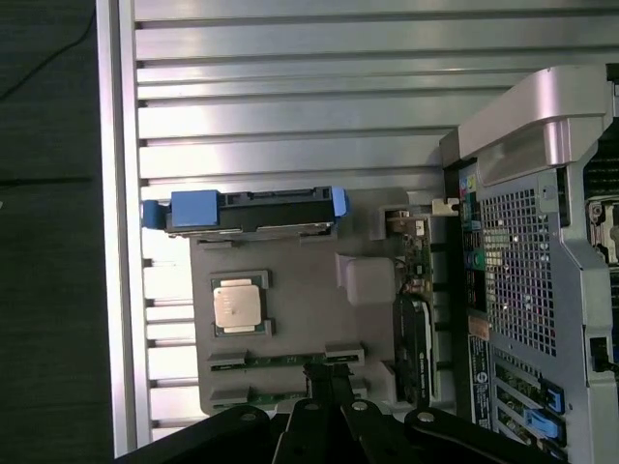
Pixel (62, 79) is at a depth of 122.5 cm.
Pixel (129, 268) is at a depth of 37.9 cm.
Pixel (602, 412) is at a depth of 21.4 cm.
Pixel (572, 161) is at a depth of 22.3 cm.
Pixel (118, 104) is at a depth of 38.1 cm.
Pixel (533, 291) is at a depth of 26.3 cm.
